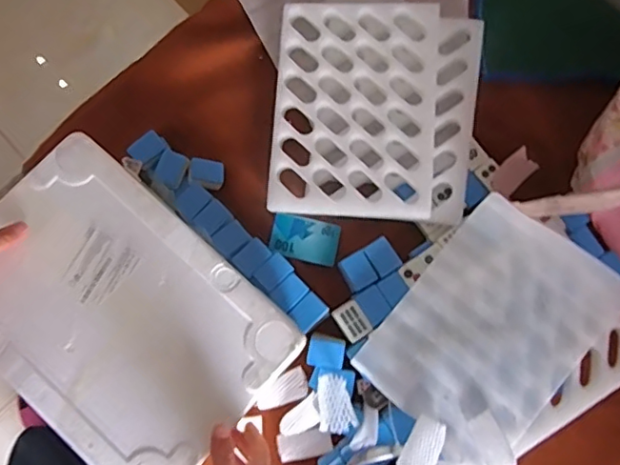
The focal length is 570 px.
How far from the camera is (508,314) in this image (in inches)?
25.59

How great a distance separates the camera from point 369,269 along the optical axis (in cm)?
69.5

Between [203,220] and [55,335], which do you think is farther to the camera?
[203,220]

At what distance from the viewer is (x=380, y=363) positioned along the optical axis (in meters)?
0.636

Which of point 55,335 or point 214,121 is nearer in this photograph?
point 55,335

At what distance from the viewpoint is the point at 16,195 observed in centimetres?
60.3

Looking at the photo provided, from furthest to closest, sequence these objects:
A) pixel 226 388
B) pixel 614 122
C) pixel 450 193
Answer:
pixel 450 193, pixel 614 122, pixel 226 388

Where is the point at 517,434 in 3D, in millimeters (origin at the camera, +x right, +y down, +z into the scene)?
(230, 223, 627)

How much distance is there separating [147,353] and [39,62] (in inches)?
45.47

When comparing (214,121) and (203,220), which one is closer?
(203,220)

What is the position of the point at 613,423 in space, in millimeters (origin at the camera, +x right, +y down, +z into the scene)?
(377, 237, 702)

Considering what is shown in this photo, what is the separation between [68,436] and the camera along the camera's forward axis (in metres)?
0.557

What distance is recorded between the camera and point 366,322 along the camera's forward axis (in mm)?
680

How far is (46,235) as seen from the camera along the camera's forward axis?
0.593 meters

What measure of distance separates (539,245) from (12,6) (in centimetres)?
135.0

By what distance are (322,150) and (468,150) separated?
18.3 centimetres

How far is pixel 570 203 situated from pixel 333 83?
32.5cm

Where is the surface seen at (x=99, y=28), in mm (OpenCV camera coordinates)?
(-533, -517, 1427)

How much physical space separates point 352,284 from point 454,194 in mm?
168

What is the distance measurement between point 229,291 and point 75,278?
158mm

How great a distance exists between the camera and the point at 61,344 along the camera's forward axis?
573 mm

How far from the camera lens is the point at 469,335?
0.646 m

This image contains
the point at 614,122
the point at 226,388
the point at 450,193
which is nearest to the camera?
the point at 226,388
